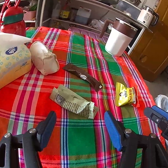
- Tell me the distance from the viewpoint to the white-and-brown jug at (119,38). I need it in cm. Return JSON.
- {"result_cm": 27.2}
- Less than 6 centimeters from the camera: is that where the plaid tablecloth at (78,142) is? Return JSON.
- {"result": false}
- what is distance of the brown wrapper at (82,76) to the camera
I need it in cm. Return JSON.
- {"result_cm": 18.8}
- Find the distance between the yellow snack packet at (126,95) and the camera. I need it in cm. Return JSON.
- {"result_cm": 17.8}
- If I drew a straight line from the yellow snack packet at (126,95) to the white-and-brown jug at (119,38), how long would it be (cm)? Return JSON.
- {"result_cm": 20.2}
- Is the spot at (120,90) nearer than 50 centimeters to the camera or not? Return JSON.
- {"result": true}
